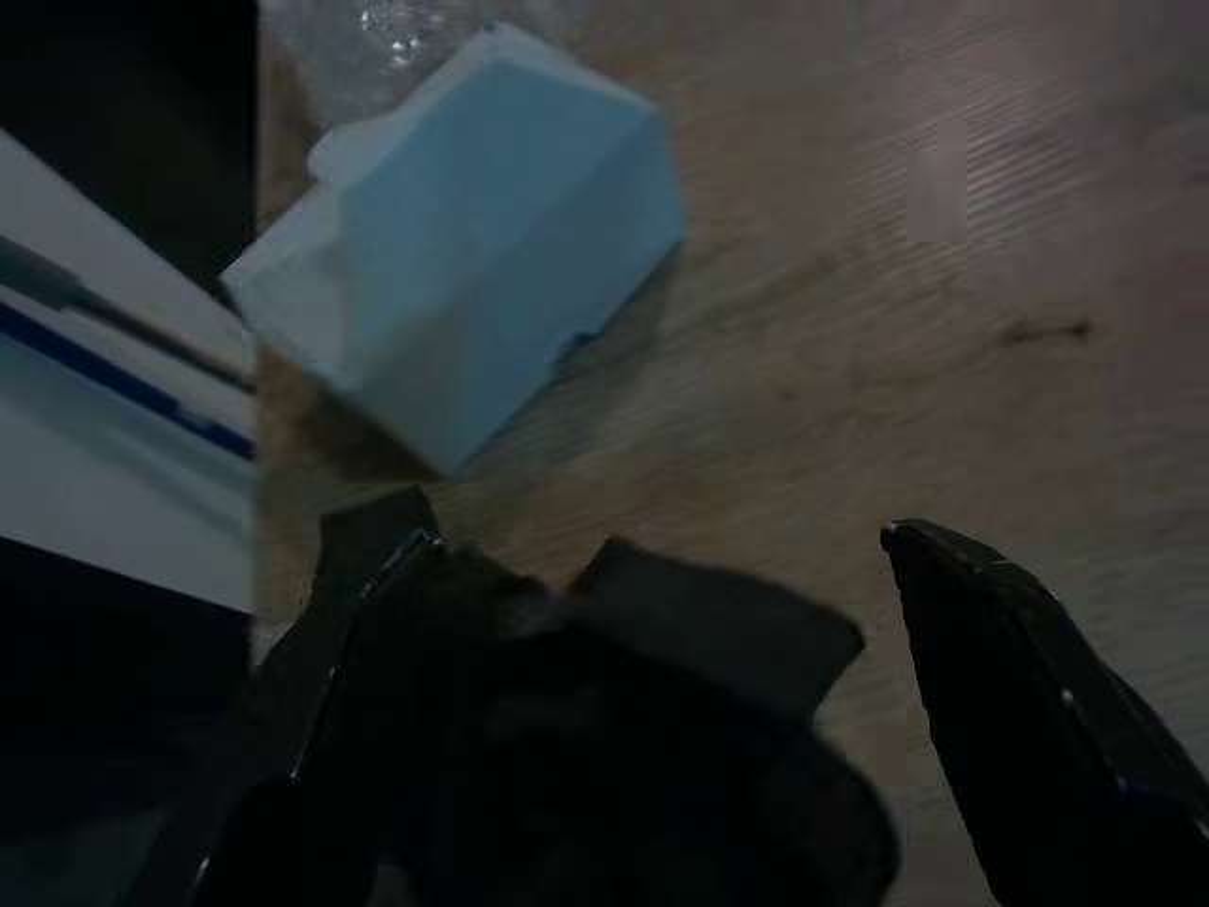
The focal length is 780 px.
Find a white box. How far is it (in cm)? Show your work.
Pixel: (473, 320)
Edge pixels: (324, 379), (607, 80)
Apparent span = √((607 − 324)² + (379 − 80)²) = 412 px
Physical span ≈ 9.7 cm
Depth = focal length × physical span ÷ apparent span = 780 × 9.7 ÷ 412 = 18.4 cm
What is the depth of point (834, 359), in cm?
18.6
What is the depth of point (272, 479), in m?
0.240
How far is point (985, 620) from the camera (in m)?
0.082
